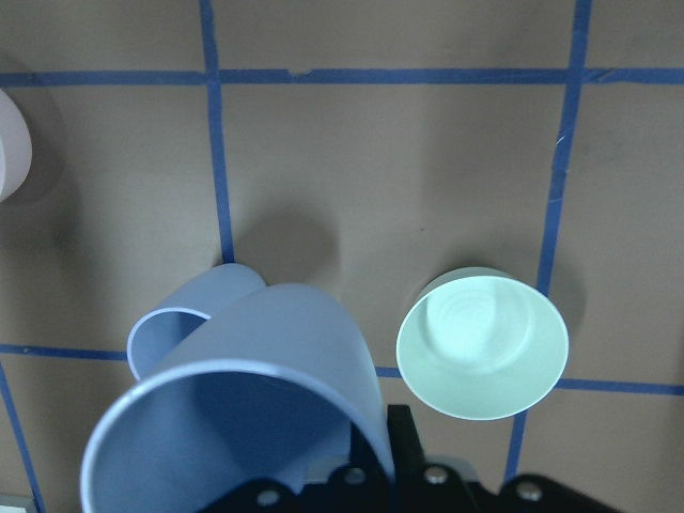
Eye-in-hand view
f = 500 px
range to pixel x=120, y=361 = 0.450 meters
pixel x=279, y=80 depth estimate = 0.344 meters
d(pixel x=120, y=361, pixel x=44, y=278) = 0.097 meters
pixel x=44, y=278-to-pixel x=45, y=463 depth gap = 0.083 meters
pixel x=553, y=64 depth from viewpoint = 0.321 meters
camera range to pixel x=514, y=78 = 0.327 meters
